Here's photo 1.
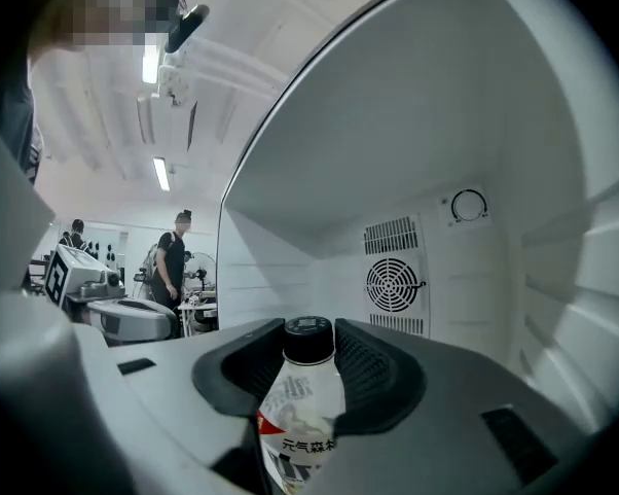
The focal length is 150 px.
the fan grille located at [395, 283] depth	21.5 centimetres.
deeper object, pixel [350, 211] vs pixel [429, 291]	Pixel [350, 211].
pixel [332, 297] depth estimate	32.1 centimetres.
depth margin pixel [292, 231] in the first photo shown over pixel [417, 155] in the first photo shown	21.3 centimetres.
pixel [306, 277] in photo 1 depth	34.1 centimetres.
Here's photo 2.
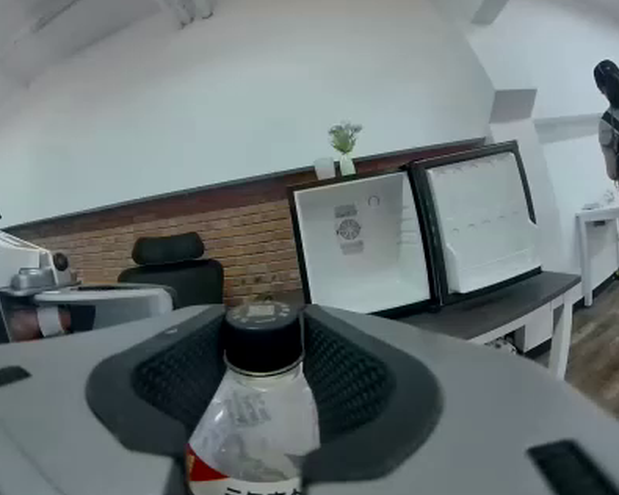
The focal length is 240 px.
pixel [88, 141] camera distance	121.7 centimetres.
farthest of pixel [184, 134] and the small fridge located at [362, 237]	Pixel [184, 134].
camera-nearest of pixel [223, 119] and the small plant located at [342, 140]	The small plant located at [342, 140].
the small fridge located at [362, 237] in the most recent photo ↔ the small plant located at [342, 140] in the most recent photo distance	41.4 centimetres.
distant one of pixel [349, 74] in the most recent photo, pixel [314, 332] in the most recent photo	Pixel [349, 74] in the most recent photo.
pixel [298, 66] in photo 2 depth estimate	119.3 centimetres.
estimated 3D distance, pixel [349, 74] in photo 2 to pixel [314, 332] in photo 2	155.5 centimetres.
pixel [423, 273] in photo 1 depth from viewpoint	18.7 centimetres.
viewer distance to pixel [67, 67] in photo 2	113.0 centimetres.
